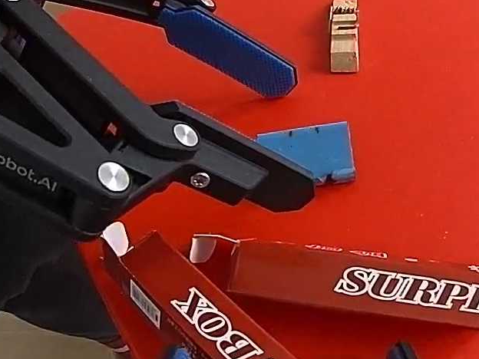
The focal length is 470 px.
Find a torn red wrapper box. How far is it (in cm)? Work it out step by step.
Position in the image: (364, 282)
Opposite edges: (346, 310), (354, 250)
Span in pixels = √((354 - 346)² + (310 - 250)²) = 61 px
Actual span ≈ 1.7 cm
Depth = focal length × actual span / span in pixels = 470 × 1.7 / 61 = 13.1 cm
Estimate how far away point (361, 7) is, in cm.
21.6
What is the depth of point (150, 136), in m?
0.104
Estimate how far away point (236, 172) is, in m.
0.125
